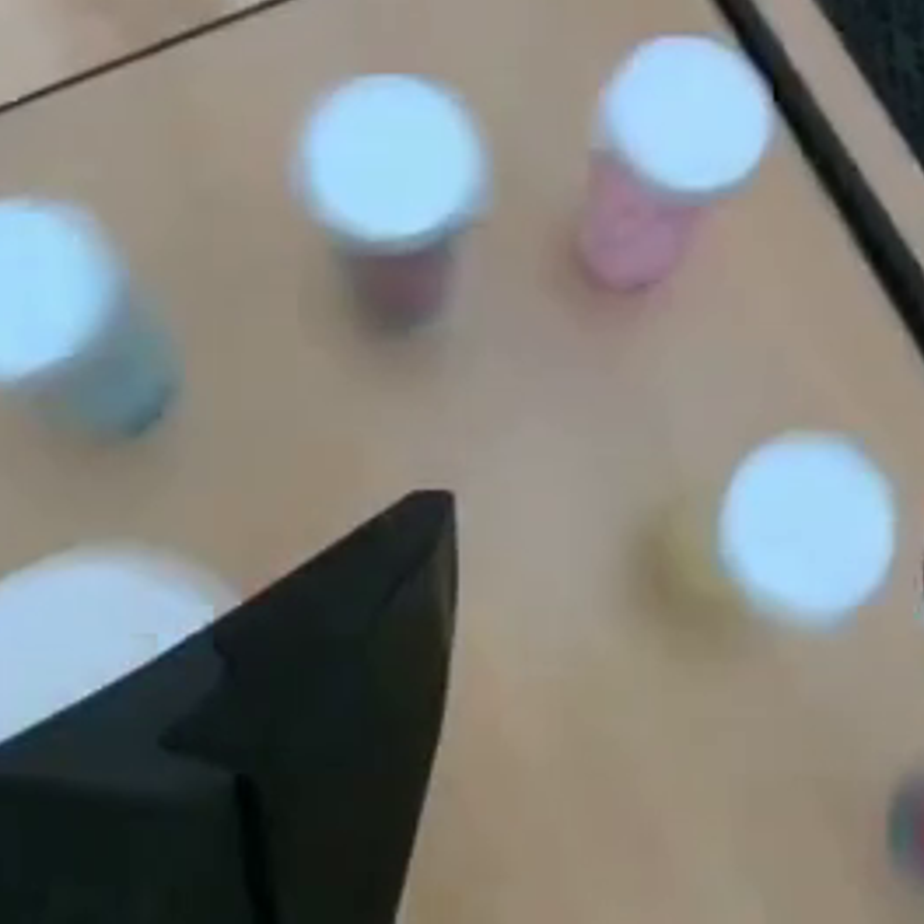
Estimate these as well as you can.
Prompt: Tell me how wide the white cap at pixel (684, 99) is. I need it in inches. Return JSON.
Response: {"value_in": 1.0}

